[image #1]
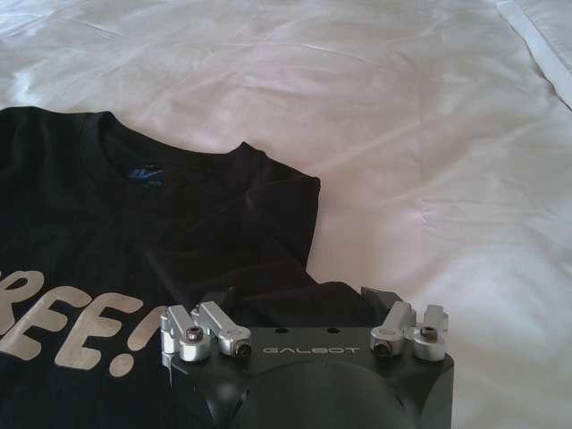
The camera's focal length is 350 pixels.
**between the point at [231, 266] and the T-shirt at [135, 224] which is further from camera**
the T-shirt at [135, 224]

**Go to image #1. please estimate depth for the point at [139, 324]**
about 0.232 metres

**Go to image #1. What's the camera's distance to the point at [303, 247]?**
about 0.286 metres

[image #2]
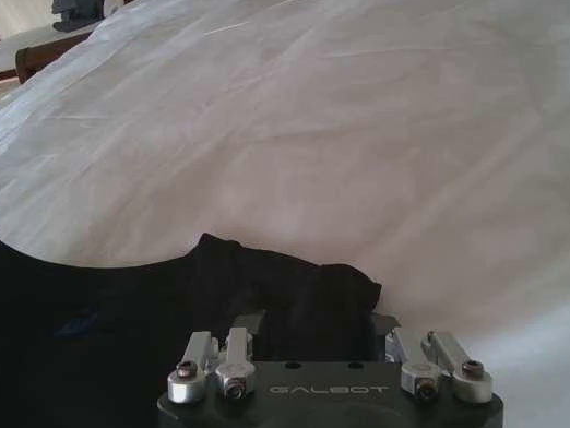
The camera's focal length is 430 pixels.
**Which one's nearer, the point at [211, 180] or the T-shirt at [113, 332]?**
the T-shirt at [113, 332]

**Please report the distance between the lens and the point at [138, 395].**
about 0.232 metres

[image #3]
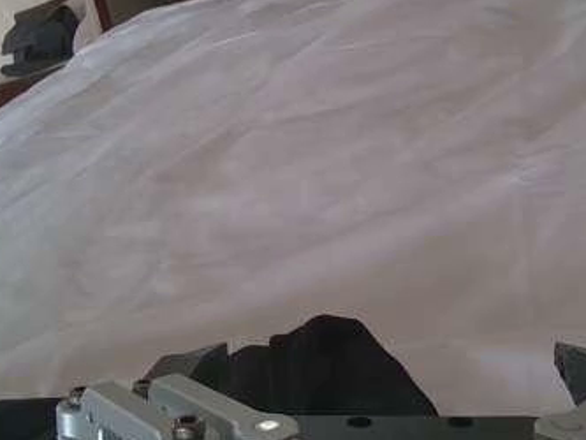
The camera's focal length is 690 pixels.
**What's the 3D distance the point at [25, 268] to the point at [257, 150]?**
about 0.201 metres

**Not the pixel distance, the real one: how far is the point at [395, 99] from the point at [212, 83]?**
about 0.309 metres

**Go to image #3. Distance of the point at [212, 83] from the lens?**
about 0.822 metres

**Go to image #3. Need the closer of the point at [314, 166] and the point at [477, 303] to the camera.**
the point at [477, 303]

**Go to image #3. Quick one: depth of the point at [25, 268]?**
about 0.544 metres

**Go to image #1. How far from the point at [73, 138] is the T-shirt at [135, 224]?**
about 0.145 metres

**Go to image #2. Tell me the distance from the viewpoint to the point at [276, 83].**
about 0.485 metres

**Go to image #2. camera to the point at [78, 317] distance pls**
about 0.294 metres

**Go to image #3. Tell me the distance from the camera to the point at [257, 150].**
about 0.581 metres

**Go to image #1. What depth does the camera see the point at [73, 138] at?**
about 0.368 metres

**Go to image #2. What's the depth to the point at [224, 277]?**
about 0.281 metres

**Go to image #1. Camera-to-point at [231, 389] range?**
about 0.108 metres

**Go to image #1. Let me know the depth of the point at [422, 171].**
about 0.375 metres

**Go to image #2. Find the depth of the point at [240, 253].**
about 0.289 metres

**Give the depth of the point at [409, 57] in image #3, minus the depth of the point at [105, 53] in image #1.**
0.122 metres

